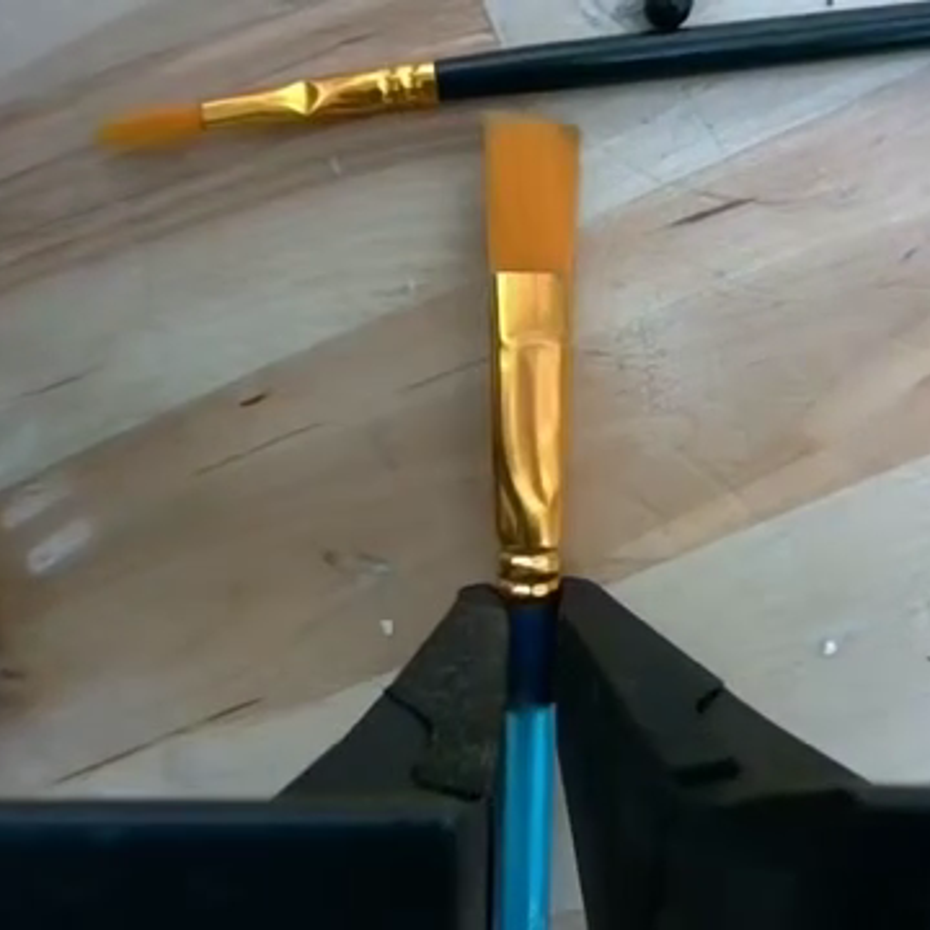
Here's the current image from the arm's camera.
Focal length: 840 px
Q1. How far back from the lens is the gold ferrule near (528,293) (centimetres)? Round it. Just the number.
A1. 9

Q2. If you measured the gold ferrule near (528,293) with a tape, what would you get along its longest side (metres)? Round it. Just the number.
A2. 0.04

